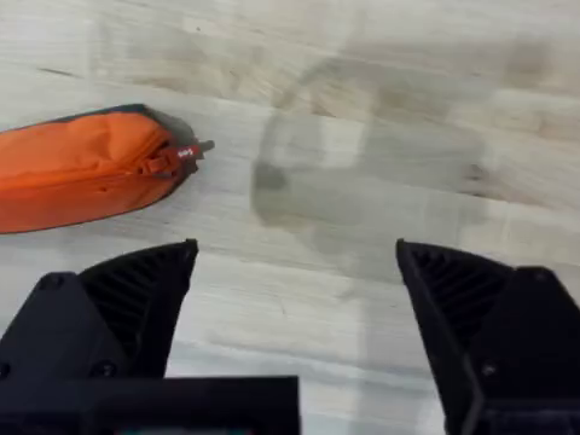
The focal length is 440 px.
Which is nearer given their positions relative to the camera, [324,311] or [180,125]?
[180,125]

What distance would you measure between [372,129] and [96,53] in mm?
238

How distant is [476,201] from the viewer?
1.241 feet

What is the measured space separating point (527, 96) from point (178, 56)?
0.29 m

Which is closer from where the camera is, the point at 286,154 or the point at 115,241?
the point at 286,154

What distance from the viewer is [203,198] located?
0.39m

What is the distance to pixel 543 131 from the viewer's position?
0.36 metres

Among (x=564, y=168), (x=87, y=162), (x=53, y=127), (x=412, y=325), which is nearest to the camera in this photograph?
(x=87, y=162)

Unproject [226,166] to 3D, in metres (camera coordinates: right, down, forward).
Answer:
(-0.055, -0.044, 0.382)

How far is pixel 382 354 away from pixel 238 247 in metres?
0.17

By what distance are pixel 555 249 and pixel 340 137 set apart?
0.21 m

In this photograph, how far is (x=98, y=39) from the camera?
0.36 metres

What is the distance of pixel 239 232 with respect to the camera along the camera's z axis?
397 mm

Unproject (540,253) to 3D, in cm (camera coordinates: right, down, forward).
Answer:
(22.0, 3.1, 38.6)

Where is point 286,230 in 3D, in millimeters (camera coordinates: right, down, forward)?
(-3, 11, 394)

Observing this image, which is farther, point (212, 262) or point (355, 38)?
point (212, 262)

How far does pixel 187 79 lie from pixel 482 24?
9.43 inches

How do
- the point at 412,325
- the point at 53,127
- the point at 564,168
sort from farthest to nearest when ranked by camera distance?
the point at 412,325 → the point at 564,168 → the point at 53,127

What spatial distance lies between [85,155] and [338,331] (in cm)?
26.4

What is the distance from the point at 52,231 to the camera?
15.95 inches

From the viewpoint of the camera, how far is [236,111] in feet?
1.21

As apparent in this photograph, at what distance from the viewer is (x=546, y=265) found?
0.39 metres

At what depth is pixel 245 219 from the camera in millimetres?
393
